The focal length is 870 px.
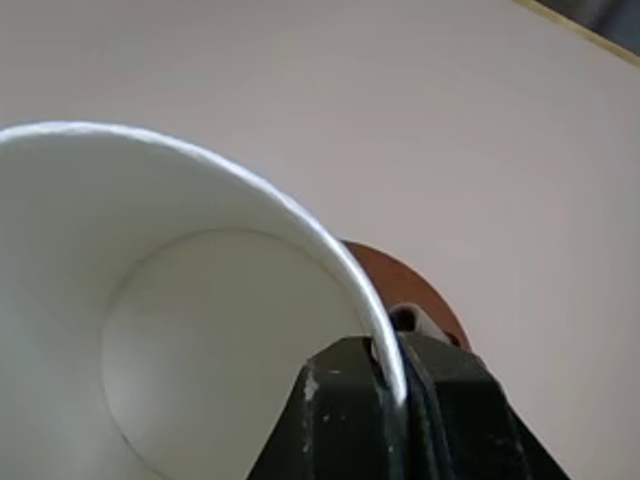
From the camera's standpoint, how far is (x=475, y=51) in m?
0.288

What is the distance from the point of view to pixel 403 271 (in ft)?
0.898

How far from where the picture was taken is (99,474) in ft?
0.476

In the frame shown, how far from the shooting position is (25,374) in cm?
13.3

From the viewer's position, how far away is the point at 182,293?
14.4 cm

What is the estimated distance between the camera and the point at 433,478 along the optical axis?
67mm

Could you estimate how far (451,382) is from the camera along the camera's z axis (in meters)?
0.076

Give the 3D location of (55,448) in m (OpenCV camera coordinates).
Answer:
(-0.044, 0.035, 0.139)

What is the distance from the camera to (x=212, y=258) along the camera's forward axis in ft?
0.465

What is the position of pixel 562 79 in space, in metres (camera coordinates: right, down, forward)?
(0.077, -0.051, 0.282)

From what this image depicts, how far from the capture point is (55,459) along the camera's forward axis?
0.453ft
